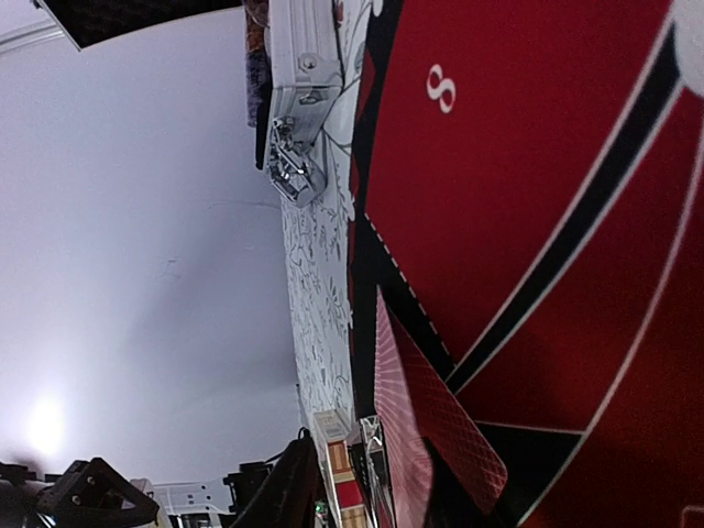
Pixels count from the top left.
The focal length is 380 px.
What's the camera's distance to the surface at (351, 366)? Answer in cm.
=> 20.7 centimetres.
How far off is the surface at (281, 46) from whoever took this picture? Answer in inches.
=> 6.0 inches.
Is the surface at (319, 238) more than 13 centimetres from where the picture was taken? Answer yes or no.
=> Yes.
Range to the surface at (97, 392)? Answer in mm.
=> 631 millimetres.
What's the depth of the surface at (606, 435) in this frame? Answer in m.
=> 0.044 metres.
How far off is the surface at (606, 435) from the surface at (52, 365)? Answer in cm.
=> 87.7 centimetres.
